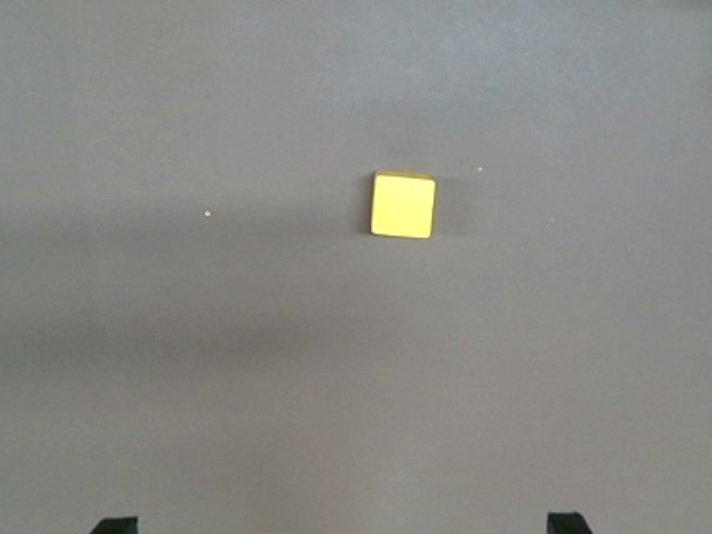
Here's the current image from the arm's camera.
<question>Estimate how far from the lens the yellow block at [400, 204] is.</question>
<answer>approximately 58.1 cm</answer>
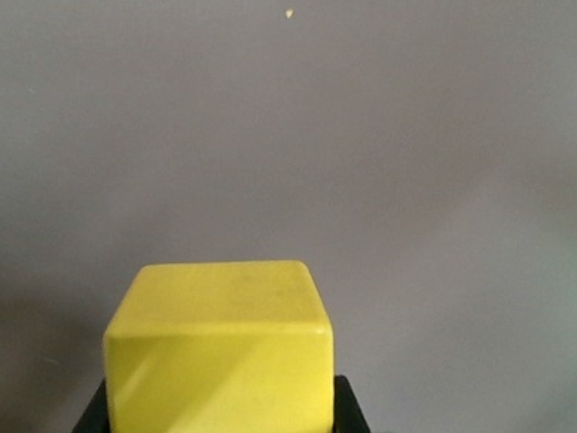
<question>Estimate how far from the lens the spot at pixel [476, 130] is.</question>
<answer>approximately 45.9 cm</answer>
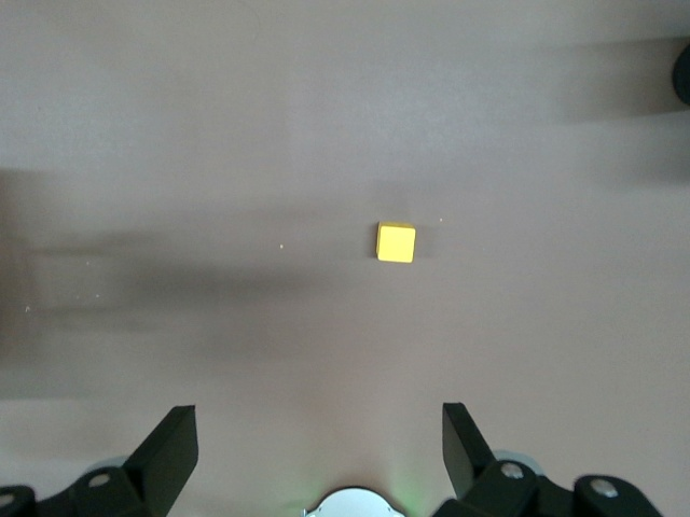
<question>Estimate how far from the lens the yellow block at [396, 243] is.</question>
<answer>approximately 60.1 cm</answer>
